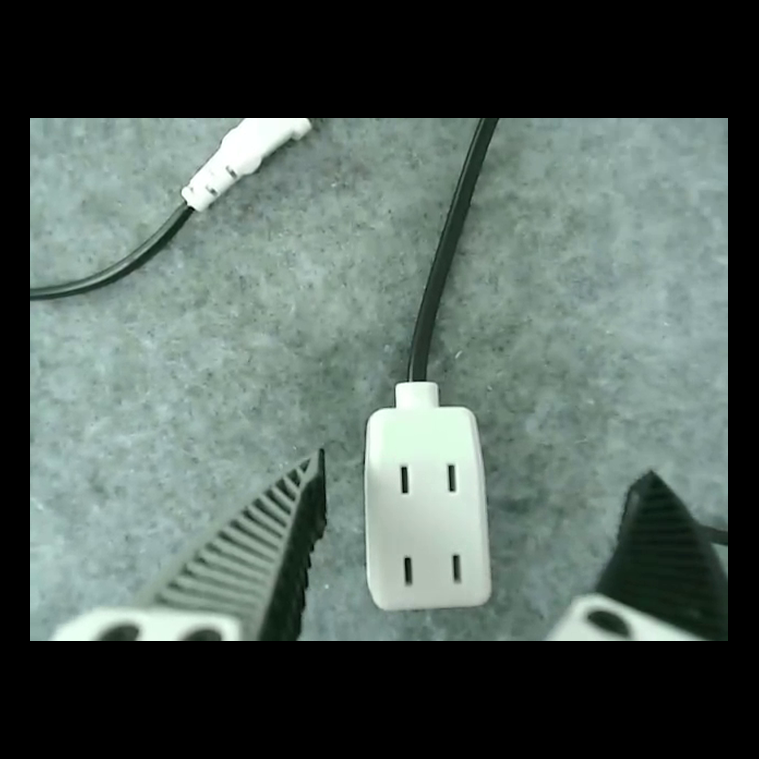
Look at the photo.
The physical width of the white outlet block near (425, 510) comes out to 1.1 in.
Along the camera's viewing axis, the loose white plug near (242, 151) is 4.5 in out.
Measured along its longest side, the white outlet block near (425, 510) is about 2.0 in.
